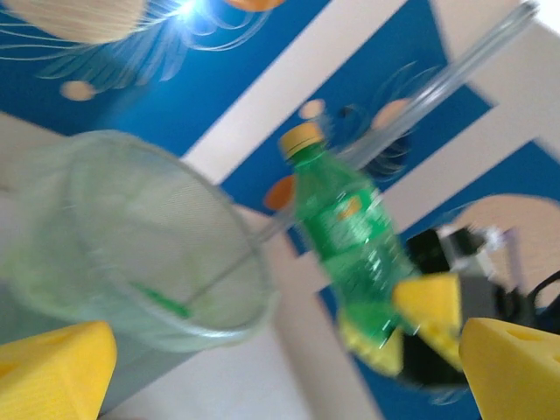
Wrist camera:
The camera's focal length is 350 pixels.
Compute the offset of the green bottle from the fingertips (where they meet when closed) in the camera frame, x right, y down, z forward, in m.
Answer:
0.040, -0.028, 0.128
